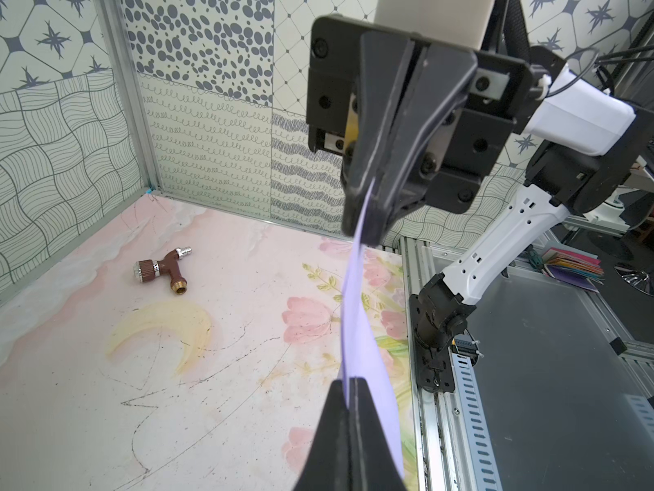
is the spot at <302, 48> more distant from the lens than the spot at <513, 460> yes
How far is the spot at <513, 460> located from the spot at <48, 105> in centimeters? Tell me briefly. Around 98.4 cm, point to point.
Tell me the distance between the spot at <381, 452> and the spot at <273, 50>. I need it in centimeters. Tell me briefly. approx 68.2 cm
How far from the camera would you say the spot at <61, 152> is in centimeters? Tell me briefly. Close to 57.5 cm.
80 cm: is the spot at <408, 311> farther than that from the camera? no
